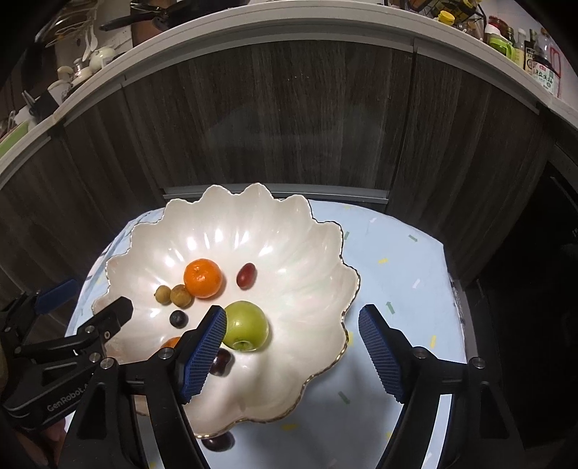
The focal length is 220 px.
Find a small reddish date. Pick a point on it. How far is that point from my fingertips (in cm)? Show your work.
Where the fingertips would meet: pixel (294, 310), depth ≈ 12.9 cm
Small reddish date: pixel (245, 277), depth ≈ 24.8 cm
Ahead = object depth - fingertip depth = 24.8 - 12.9 = 11.9 cm
Right of the fingertips ≈ -5.4 cm
Down from the fingertips ≈ -0.4 cm
Total distance = sqrt(ahead^2 + right^2 + down^2) = sqrt(11.9^2 + (-5.4)^2 + (-0.4)^2) = 13.1 cm
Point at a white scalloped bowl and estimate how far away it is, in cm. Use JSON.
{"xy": [303, 289], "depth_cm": 24.0}
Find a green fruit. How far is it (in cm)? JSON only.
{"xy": [247, 326], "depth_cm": 18.2}
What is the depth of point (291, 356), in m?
0.19
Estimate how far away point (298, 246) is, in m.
0.26
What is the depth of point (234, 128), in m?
0.39
